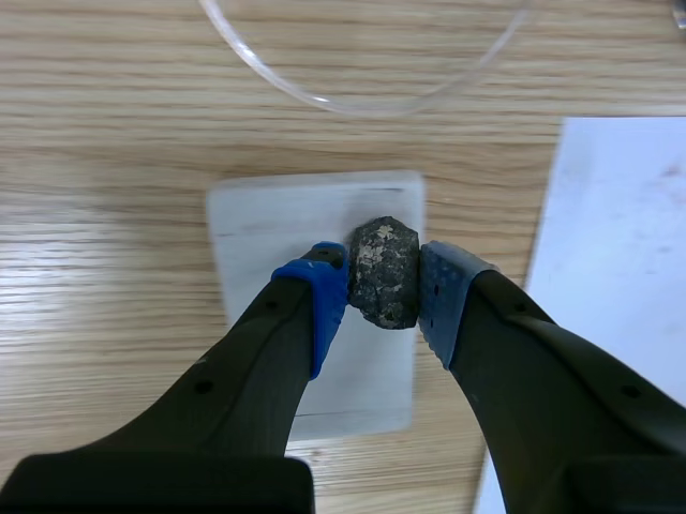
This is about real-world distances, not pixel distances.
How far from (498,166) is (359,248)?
5.0 cm

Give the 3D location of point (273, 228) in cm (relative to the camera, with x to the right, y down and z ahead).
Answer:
(-2.0, -1.0, 11.7)

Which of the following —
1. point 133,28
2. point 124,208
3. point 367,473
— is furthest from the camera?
point 367,473

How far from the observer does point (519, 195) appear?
13.5 centimetres

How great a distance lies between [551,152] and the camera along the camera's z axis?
129mm

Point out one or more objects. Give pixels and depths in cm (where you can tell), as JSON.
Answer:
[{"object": "mineral", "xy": [385, 271], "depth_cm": 12.8}, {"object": "empty glass dish", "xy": [354, 104]}, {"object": "streak plate", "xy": [281, 229], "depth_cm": 11.7}]

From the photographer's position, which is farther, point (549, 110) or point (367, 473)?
point (367, 473)

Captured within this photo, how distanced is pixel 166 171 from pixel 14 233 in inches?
2.00

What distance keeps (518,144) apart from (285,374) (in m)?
0.095

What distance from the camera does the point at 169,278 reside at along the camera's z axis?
0.136 m

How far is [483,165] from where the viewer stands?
12.9 cm

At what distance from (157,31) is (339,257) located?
0.075 metres

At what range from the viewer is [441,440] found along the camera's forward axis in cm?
18.6

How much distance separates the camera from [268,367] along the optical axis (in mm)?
88

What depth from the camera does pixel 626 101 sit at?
0.406ft

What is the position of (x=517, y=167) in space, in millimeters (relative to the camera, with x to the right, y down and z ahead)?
(53, -30, 130)

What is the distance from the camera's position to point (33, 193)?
0.120m

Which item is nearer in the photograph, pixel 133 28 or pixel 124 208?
pixel 133 28
